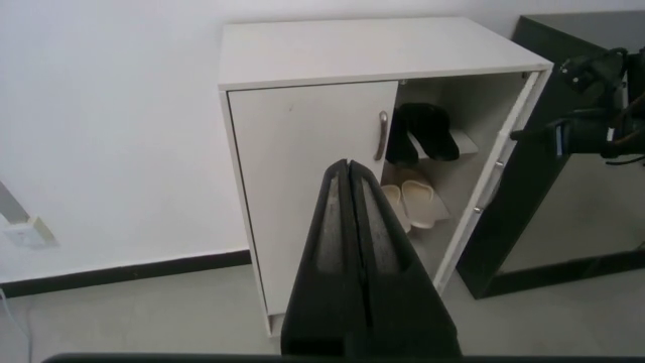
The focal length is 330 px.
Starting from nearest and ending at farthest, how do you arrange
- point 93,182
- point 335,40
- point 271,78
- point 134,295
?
1. point 271,78
2. point 335,40
3. point 93,182
4. point 134,295

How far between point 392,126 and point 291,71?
1.121 feet

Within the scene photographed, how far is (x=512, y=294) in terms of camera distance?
3.569 feet

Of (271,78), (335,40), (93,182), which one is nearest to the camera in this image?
(271,78)

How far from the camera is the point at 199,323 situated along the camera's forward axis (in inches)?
38.27

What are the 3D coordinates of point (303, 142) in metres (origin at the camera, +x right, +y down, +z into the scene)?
(-0.028, -0.064, 0.500)

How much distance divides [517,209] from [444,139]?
0.964 feet

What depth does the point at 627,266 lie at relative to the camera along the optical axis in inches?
47.38

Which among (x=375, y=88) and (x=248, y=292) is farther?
(x=248, y=292)

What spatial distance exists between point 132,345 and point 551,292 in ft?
4.345

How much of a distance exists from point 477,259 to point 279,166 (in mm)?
773

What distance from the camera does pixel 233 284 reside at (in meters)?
1.055

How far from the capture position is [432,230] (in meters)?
0.950

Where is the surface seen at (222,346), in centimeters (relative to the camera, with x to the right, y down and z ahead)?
(-28.4, 45.9, 93.2)

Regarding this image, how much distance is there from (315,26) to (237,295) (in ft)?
2.644

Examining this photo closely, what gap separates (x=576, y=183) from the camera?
740 millimetres

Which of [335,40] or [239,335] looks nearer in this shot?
[335,40]

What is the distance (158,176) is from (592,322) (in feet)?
4.507

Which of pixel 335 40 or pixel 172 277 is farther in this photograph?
pixel 172 277

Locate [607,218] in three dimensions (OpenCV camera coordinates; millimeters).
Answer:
(783, 93, 900)

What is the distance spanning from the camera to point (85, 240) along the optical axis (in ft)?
3.009

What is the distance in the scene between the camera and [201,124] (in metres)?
0.761

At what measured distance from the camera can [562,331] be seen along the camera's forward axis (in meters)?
1.025
